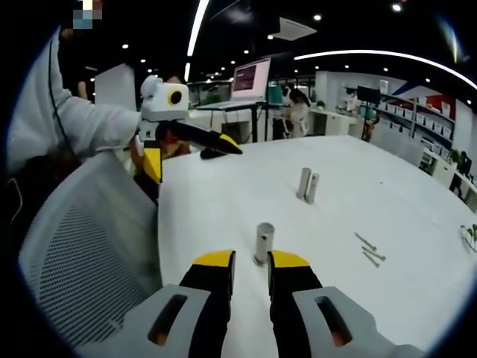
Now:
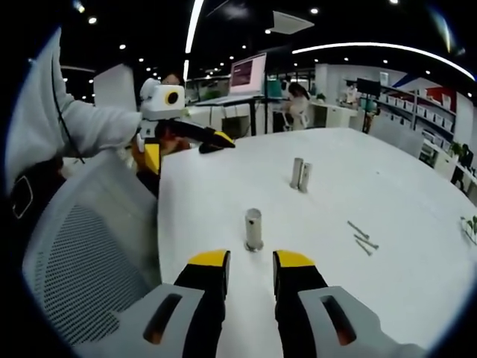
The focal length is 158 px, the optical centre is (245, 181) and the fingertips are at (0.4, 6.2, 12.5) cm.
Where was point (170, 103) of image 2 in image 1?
[173, 103]
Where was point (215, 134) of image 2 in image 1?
[220, 138]
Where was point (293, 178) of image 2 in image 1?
[300, 188]
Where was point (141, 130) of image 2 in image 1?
[141, 132]
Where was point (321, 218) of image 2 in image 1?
[329, 230]
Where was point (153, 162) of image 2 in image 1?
[153, 169]
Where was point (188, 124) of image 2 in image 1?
[191, 126]
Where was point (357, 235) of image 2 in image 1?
[365, 247]
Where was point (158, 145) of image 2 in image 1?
[159, 149]
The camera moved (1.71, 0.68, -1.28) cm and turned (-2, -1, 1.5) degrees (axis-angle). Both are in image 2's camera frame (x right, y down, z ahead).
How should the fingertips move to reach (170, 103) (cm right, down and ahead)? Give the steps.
Same point in image 1: (173, 103)
Lens distortion: too large to triangulate
Estimated depth ≈ 21.5 cm
Right of the camera ≈ -12.4 cm
Down from the camera ≈ -12.9 cm
Offset = (right, down, depth) − fingertips = (-12.4, -12.9, 21.5) − (0.4, 6.2, 12.5) = (-12.8, -19.1, 9.0) cm
Between the fingers? no
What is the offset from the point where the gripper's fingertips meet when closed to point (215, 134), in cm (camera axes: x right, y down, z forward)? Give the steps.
Same point in image 1: (220, 138)
Lens distortion: small
With the camera's turn undone = (220, 138) rotated by (2, 1, -1.5) degrees = (221, 133)
Disparity in x = 221 − 215 = 6 px, too small to triangulate
Estimated depth ≈ 28.1 cm
Right of the camera ≈ -5.7 cm
Down from the camera ≈ -8.8 cm
Offset = (right, down, depth) − fingertips = (-5.7, -8.8, 28.1) − (0.4, 6.2, 12.5) = (-6.1, -15.0, 15.6) cm
Between the fingers? no
